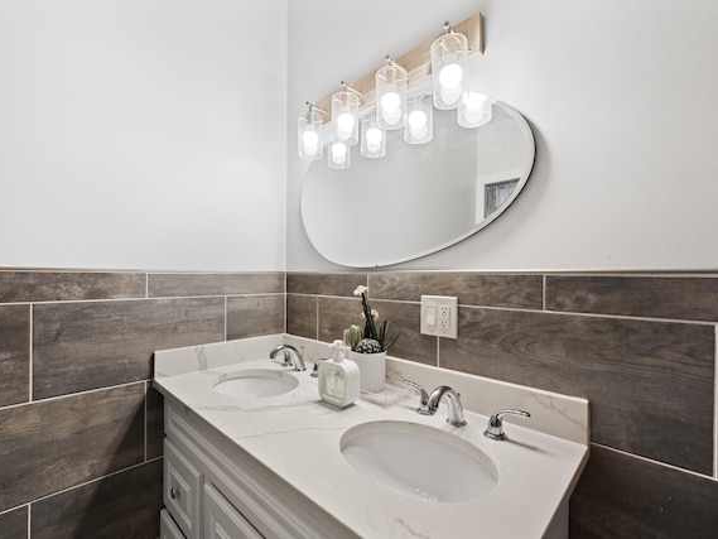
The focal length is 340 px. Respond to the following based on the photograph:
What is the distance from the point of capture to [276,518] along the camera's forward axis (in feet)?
2.16

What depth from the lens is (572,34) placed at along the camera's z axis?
0.78 metres

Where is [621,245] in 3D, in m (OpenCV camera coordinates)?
(0.55, -0.05, 0.71)

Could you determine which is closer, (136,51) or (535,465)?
(535,465)

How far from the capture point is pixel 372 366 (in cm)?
101

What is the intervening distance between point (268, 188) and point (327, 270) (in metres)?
0.47

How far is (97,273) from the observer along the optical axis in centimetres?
103

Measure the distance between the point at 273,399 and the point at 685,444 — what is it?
3.08ft

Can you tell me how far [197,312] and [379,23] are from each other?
1231 millimetres

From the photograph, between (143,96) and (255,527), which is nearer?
(255,527)

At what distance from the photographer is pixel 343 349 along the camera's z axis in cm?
98

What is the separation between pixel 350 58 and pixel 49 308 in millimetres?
1293

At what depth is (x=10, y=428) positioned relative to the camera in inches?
35.5

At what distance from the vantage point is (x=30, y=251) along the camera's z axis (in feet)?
3.06

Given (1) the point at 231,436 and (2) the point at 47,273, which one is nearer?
(1) the point at 231,436

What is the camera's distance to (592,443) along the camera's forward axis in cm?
73

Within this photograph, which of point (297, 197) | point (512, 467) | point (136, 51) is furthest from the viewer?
point (297, 197)

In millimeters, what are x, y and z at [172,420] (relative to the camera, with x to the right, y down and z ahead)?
(-615, 498, 1106)

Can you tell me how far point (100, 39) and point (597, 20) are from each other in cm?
138

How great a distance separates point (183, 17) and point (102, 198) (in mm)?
745

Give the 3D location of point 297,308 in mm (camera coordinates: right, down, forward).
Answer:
(-271, 171, 1470)

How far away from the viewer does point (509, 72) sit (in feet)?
2.89

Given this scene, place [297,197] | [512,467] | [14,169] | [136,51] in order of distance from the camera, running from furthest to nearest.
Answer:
[297,197]
[136,51]
[14,169]
[512,467]
